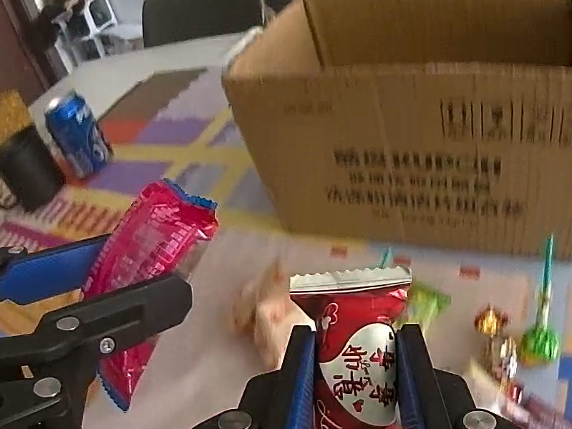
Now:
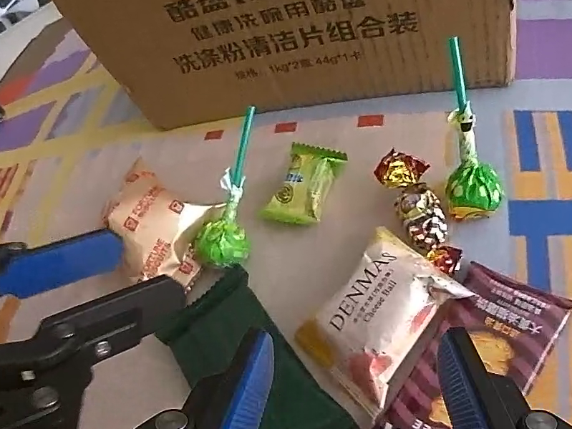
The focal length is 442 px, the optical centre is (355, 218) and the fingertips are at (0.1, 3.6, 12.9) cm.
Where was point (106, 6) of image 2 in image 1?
[282, 132]
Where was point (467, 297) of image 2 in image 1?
[525, 420]
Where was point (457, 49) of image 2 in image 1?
[551, 243]
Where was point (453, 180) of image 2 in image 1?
[528, 336]
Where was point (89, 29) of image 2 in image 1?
[259, 142]
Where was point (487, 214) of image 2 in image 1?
[546, 363]
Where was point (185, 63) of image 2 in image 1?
[333, 194]
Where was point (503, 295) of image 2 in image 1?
[547, 421]
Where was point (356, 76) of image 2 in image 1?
[467, 236]
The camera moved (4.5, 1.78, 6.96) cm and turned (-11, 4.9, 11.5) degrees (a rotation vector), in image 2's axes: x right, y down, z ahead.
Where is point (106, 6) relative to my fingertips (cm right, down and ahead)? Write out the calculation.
In image 1: (282, 132)
Lens distortion: too large to triangulate
Depth by eye ≈ 18.0 cm
Right of the camera ≈ -12.7 cm
Down from the camera ≈ -10.8 cm
Offset = (right, down, depth) - fingertips = (-12.7, -10.8, 18.0) - (0.1, 3.6, 12.9) = (-12.8, -14.4, 5.1) cm
Between the fingers? no
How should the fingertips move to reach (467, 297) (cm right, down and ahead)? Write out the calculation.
In image 1: (525, 420)
Lens distortion: too large to triangulate
Depth by eye ≈ 15.9 cm
Right of the camera ≈ 4.2 cm
Down from the camera ≈ 2.9 cm
Offset = (right, down, depth) - fingertips = (4.2, 2.9, 15.9) - (0.1, 3.6, 12.9) = (4.1, -0.7, 3.0) cm
Between the fingers? no
